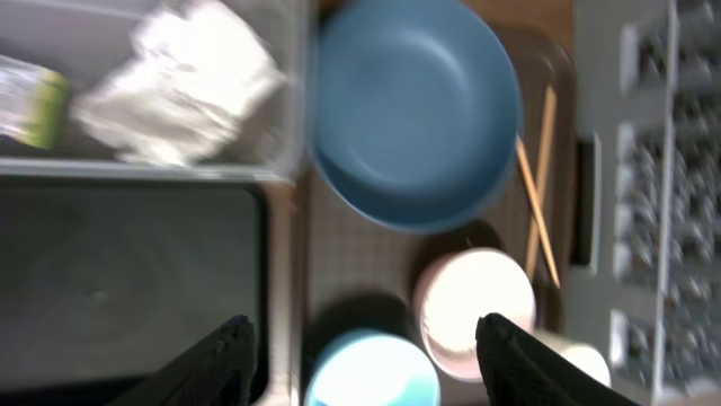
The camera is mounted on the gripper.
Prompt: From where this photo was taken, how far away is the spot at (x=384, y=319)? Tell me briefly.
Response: Looks like 36.0 centimetres.

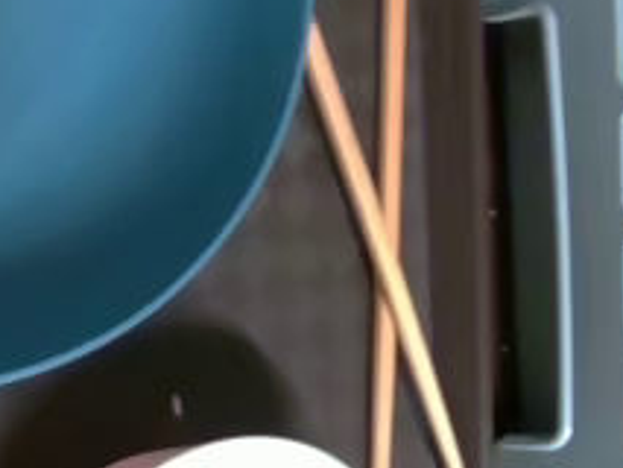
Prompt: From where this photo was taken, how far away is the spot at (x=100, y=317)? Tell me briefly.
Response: Looks like 20.9 centimetres.

